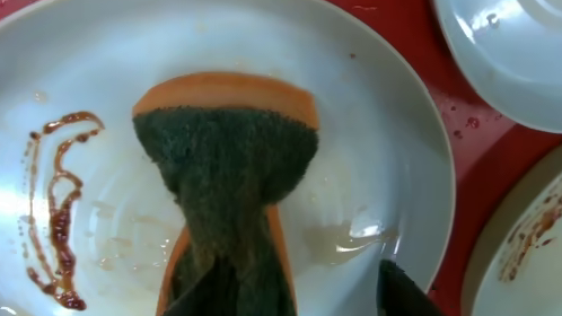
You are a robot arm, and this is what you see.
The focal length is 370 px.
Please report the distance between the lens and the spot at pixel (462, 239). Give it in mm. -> 181 mm
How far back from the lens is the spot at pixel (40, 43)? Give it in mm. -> 107 mm
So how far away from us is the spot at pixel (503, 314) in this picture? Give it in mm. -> 215 mm
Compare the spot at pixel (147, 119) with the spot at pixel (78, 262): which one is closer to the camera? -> the spot at pixel (147, 119)
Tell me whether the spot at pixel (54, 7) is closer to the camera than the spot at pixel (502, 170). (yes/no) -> yes
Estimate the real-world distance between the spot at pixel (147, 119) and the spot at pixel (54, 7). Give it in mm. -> 39 mm
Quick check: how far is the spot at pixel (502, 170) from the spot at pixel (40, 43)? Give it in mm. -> 189 mm
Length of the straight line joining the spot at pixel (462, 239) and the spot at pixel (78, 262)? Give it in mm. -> 172 mm
